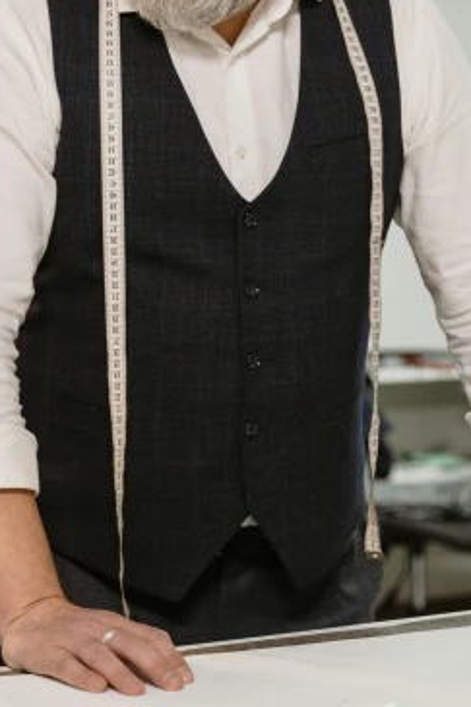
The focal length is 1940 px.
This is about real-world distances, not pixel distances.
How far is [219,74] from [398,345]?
5130 mm

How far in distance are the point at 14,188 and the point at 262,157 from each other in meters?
0.27

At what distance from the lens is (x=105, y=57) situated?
6.04 ft

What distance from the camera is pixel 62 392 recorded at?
6.19 ft

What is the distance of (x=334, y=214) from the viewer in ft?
6.27

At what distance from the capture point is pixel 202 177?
1.84 metres

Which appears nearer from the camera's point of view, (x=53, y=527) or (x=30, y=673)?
(x=30, y=673)

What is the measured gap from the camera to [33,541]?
66.9 inches

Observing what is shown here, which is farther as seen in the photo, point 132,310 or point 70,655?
point 132,310

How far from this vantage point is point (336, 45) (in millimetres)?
1942

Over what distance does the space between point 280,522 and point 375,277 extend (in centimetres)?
27

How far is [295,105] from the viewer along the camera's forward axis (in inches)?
75.3

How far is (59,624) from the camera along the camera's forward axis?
1582 millimetres

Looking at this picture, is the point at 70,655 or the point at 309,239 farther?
the point at 309,239

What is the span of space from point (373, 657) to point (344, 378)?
40cm

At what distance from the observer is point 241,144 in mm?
1892

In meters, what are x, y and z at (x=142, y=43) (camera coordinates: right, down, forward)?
(-0.09, -0.30, 1.87)

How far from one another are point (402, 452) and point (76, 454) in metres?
3.89

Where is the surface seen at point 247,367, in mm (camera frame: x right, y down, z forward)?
(11, 13, 1870)

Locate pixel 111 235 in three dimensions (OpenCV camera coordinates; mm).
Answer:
(-117, -111, 1825)

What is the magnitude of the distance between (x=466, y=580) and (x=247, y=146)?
15.0 ft
